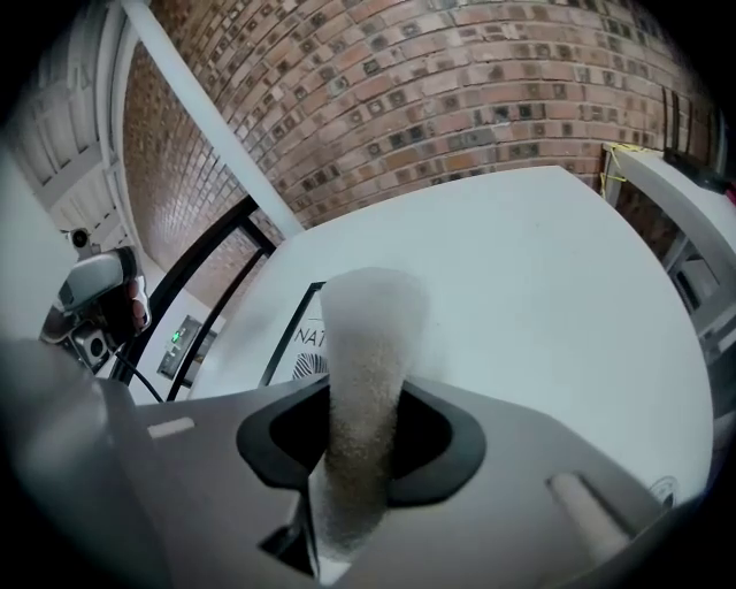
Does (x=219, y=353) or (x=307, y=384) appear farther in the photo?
(x=219, y=353)

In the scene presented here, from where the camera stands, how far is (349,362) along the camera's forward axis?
0.084 metres

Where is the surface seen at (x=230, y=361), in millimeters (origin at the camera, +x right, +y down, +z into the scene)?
(-255, 135, 258)

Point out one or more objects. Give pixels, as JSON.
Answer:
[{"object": "cloth", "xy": [366, 335]}]

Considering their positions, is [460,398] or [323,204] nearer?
[460,398]

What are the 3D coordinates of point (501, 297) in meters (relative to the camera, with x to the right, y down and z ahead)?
(0.124, 0.008, 0.137)

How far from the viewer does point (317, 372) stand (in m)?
0.167

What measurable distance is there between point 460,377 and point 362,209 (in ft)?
1.351

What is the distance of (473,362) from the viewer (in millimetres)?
118

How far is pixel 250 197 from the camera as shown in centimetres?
66.1

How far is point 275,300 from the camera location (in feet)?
1.032

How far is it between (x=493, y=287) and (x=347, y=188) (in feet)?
2.174

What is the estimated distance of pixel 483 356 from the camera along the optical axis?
0.116 meters

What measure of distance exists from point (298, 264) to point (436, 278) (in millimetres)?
305

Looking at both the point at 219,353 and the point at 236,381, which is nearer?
the point at 236,381

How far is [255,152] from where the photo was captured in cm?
55.9

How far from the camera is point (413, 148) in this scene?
459 mm

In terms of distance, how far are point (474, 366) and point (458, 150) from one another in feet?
2.007
